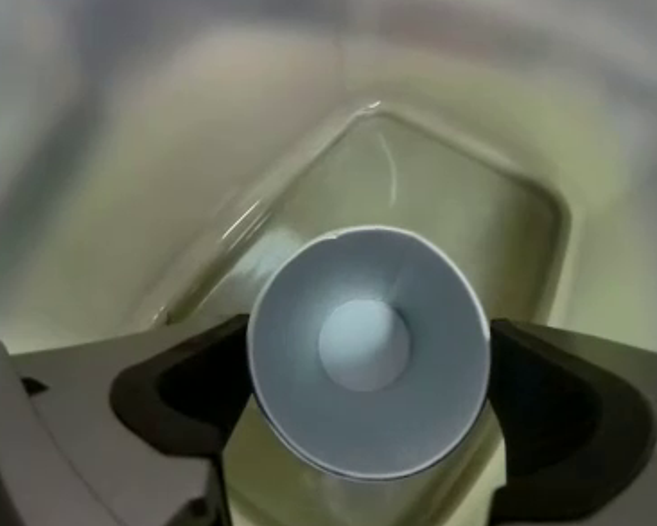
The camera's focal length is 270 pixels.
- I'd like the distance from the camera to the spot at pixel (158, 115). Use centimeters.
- around 26.2 centimeters
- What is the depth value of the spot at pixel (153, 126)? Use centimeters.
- around 25.8 centimeters
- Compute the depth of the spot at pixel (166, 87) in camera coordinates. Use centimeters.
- around 28.0 centimeters
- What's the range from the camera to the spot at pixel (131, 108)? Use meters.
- around 0.276 meters
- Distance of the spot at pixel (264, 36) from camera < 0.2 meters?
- no
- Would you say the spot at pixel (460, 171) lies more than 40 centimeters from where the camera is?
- no
